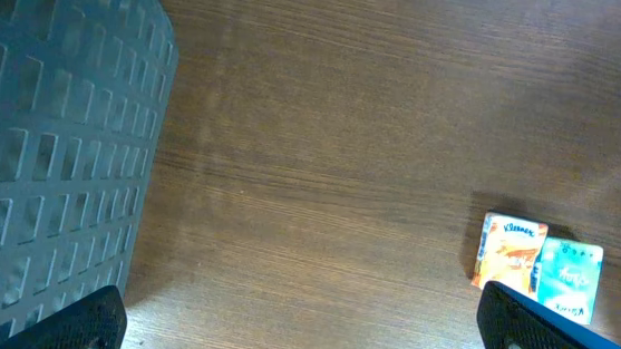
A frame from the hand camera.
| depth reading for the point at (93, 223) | 28 cm |
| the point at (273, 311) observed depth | 38 cm |
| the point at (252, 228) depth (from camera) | 39 cm |
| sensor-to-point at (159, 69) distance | 34 cm |
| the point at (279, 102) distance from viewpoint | 39 cm |
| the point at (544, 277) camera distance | 35 cm |
